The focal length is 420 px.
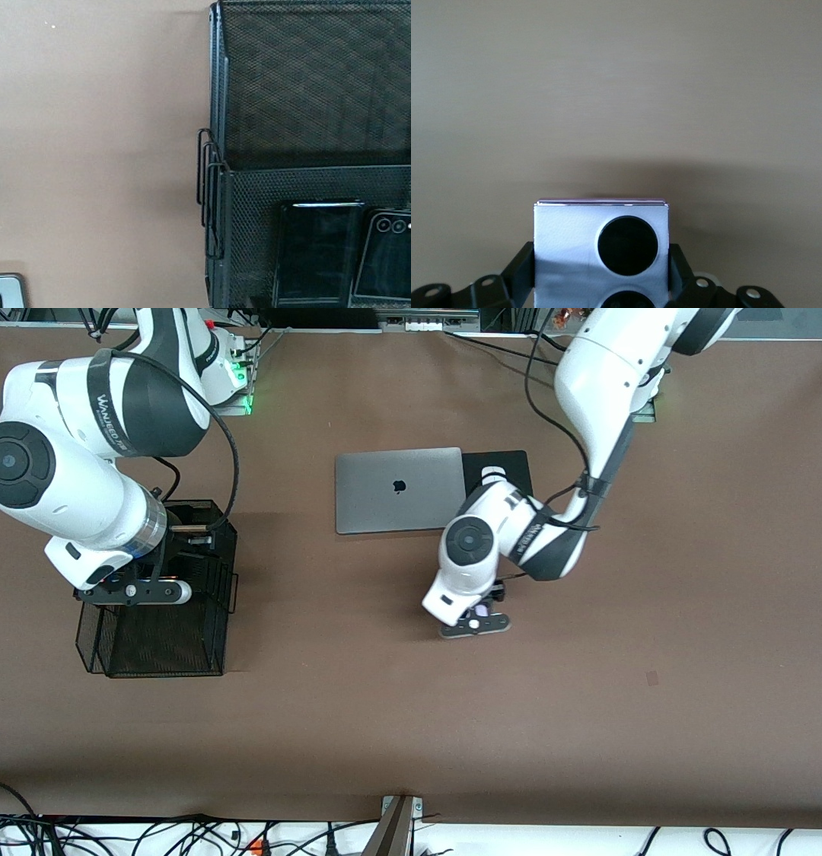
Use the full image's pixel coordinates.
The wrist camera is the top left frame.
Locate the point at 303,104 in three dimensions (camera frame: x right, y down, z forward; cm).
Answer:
(10.9, -5.6, 48.4)

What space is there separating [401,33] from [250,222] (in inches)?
10.92

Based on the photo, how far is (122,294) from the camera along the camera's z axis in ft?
1.710

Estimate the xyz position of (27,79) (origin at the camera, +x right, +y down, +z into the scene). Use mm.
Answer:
(-196, -82, 438)

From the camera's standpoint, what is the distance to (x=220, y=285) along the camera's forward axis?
15.47 inches

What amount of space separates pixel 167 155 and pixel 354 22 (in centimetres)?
25.0

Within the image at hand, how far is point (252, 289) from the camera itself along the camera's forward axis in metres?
0.393

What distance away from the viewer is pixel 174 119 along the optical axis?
0.470m

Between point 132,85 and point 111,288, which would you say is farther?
point 111,288

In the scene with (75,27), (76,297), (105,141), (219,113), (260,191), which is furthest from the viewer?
(76,297)

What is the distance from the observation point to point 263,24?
0.453 meters

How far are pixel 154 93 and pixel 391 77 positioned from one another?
0.263 m

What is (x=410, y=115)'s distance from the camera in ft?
1.646

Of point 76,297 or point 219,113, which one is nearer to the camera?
point 219,113

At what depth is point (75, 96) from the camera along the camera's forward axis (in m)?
0.449

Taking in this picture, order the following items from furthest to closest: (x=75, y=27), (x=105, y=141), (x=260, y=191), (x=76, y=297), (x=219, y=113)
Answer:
(x=76, y=297), (x=105, y=141), (x=75, y=27), (x=219, y=113), (x=260, y=191)

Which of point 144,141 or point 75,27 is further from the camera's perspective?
point 144,141

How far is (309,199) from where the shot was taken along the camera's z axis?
0.369 meters

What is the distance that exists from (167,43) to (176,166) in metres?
0.139

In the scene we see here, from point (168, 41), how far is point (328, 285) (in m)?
0.290

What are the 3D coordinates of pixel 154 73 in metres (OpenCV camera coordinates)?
(-0.056, -0.088, 0.454)

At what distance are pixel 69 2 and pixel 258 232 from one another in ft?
0.991

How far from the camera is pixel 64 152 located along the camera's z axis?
18.28 inches
